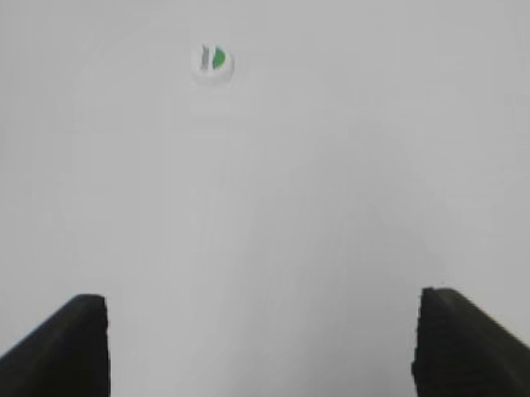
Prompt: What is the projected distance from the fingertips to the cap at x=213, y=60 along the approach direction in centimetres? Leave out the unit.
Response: 33.2

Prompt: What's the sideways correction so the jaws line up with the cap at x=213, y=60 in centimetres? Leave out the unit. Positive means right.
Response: -3.0

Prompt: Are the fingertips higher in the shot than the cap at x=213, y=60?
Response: no

